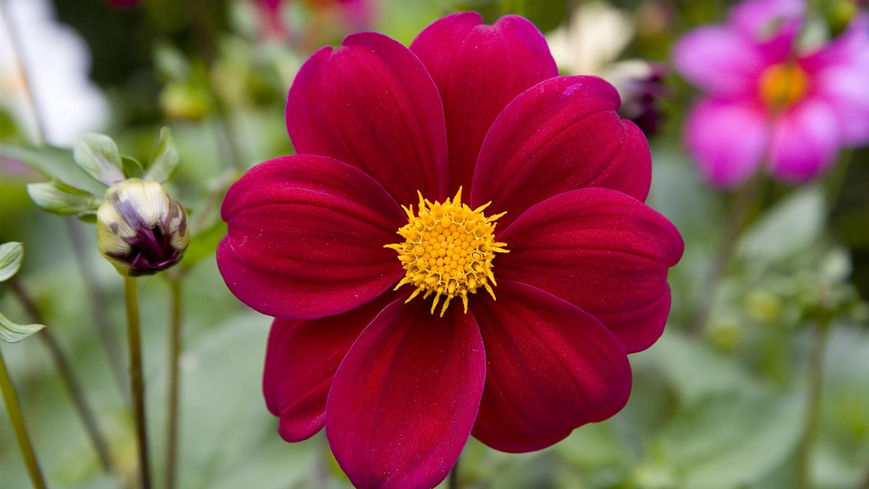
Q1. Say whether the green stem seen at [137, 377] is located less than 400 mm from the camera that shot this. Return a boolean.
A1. True

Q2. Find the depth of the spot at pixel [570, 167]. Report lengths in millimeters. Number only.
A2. 196

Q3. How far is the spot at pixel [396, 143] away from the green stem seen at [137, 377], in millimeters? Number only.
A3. 61

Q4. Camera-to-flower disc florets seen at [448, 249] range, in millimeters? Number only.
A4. 200

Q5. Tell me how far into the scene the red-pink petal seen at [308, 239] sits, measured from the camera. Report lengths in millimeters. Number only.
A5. 194

